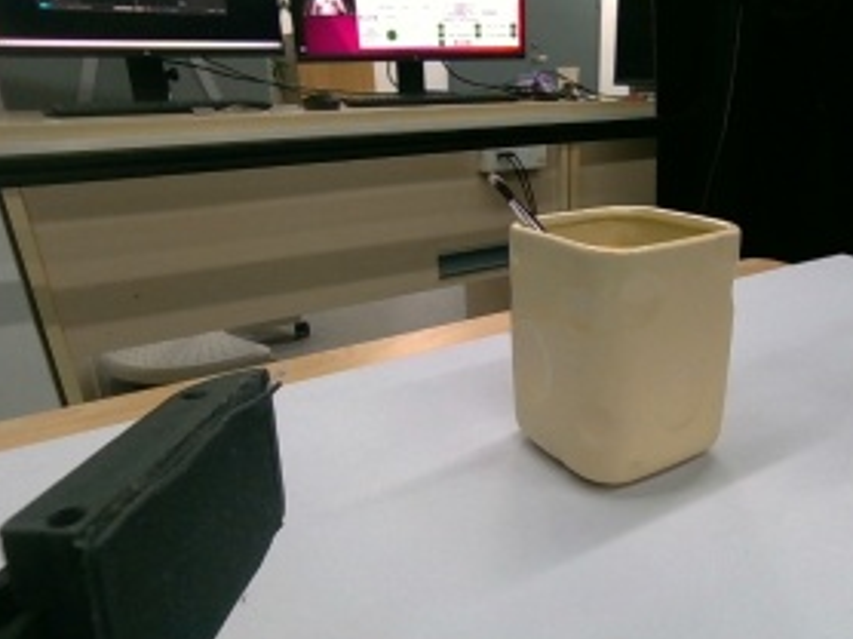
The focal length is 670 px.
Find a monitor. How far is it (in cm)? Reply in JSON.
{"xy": [397, 23], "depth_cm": 167.1}
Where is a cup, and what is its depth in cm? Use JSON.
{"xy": [621, 281], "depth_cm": 25.6}
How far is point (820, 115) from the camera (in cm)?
103.6
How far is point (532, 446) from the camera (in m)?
0.336
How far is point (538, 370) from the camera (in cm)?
30.3
